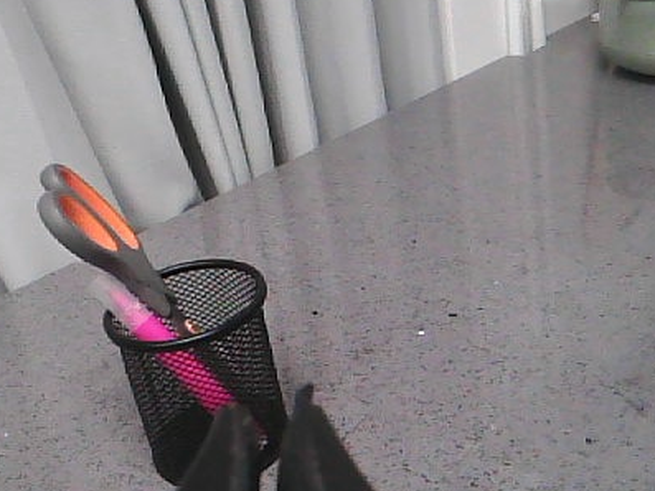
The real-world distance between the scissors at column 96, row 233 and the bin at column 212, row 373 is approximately 94 mm.
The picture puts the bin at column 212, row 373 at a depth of 413 mm.
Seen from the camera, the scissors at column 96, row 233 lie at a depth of 416 mm.
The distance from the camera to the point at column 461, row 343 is 521 mm.
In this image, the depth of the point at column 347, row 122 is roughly 968 mm.
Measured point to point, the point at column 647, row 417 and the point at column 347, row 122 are 597 mm apart.
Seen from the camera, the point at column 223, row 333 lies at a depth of 405 mm.
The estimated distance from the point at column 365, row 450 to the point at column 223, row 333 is 106 mm.
